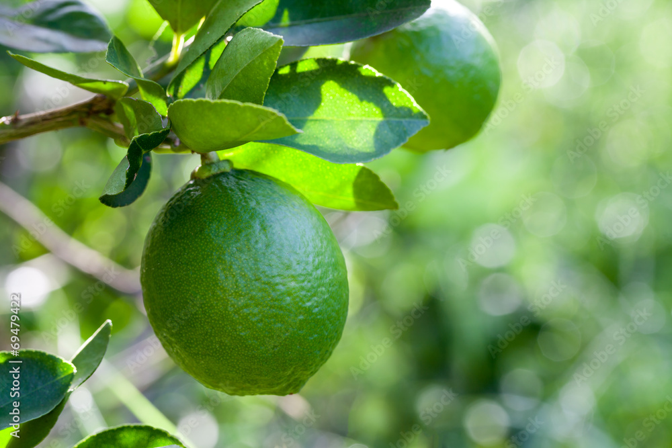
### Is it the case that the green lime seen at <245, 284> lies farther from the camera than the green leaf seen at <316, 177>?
No

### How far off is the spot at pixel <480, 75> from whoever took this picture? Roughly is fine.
231 millimetres

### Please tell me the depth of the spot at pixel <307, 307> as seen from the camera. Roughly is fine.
179 millimetres

